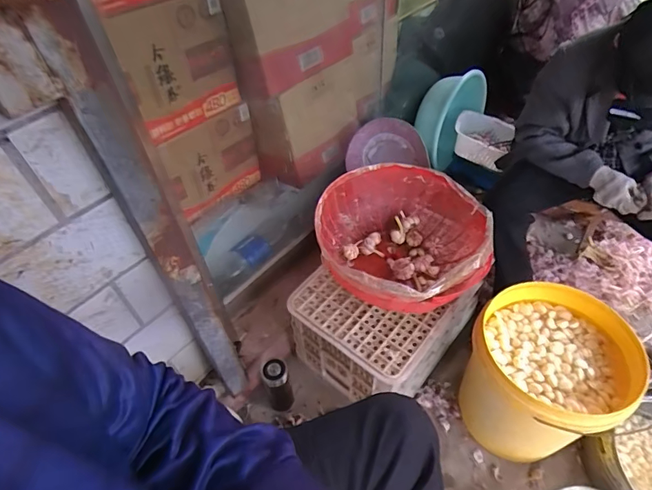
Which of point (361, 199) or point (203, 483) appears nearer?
point (203, 483)

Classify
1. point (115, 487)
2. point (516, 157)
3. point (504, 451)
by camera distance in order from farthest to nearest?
point (516, 157) > point (504, 451) > point (115, 487)

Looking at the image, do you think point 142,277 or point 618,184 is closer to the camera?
point 142,277

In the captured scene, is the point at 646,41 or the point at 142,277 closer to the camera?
the point at 142,277

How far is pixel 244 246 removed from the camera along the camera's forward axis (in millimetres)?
1526

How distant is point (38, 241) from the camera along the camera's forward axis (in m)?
0.583

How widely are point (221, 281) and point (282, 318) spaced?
241 mm

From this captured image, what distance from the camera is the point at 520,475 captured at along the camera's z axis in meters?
1.137

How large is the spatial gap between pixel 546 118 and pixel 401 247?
0.635 meters

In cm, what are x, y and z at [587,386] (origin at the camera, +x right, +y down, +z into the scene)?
(58.3, 31.4, 93.0)

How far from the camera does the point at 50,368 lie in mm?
261

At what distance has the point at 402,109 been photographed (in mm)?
1935

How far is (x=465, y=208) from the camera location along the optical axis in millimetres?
1311

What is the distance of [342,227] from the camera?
1.317 m

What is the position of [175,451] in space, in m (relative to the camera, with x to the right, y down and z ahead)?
(-0.128, 0.175, 0.353)

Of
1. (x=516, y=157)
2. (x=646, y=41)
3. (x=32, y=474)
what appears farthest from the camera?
(x=516, y=157)

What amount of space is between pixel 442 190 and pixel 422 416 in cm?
78.3

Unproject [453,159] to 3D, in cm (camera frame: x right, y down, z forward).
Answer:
(58.8, -39.2, 192.1)

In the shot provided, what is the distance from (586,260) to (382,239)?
87.4cm

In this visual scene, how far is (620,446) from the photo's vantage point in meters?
1.160

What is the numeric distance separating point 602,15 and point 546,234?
0.979m

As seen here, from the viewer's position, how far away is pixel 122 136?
0.572 metres

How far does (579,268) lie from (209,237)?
1.354 m
